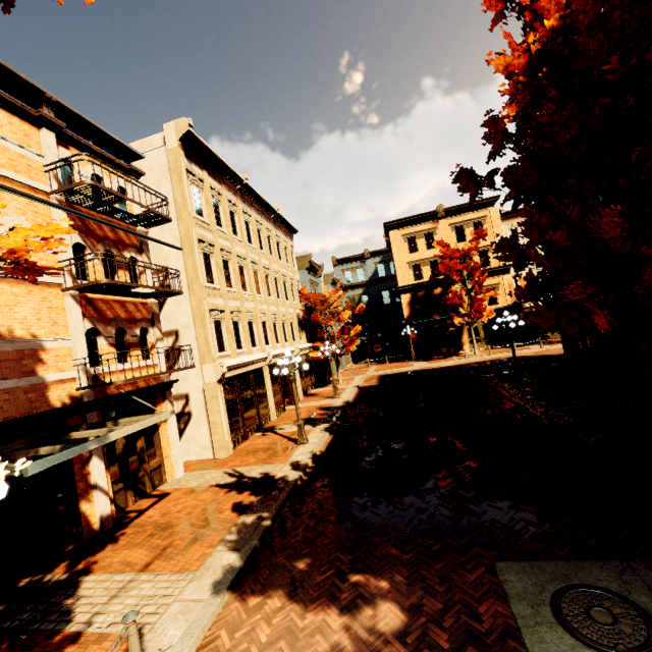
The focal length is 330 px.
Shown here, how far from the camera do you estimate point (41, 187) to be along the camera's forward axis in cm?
858

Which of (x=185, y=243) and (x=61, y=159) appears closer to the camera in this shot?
(x=61, y=159)

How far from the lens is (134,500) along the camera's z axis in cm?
995

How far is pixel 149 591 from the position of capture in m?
5.89

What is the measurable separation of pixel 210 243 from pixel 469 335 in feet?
92.3

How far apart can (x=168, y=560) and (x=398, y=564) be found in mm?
4713

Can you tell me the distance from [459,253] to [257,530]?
27.2 m

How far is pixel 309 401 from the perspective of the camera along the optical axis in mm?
21453

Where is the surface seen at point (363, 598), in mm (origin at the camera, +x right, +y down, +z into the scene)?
(580, 4252, 5086)

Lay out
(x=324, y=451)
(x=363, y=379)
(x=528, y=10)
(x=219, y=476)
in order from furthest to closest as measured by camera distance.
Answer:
1. (x=363, y=379)
2. (x=324, y=451)
3. (x=219, y=476)
4. (x=528, y=10)

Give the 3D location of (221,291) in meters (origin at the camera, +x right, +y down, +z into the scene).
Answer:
(-4.75, -1.55, 14.84)

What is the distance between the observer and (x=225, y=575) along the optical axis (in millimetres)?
5949

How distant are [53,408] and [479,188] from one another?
12.7 m

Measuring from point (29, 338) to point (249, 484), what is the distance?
6869 mm

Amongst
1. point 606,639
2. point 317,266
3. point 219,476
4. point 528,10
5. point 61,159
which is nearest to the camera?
point 606,639

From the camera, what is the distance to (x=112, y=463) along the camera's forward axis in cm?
955

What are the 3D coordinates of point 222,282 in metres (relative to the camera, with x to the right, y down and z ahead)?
(-4.72, -1.98, 14.88)

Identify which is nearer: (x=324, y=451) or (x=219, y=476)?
(x=219, y=476)

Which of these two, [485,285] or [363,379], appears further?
[485,285]

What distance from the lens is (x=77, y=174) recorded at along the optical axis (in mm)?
9797

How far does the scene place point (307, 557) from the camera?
6270 millimetres

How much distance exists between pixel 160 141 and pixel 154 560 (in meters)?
14.9

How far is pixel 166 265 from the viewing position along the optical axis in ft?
44.3
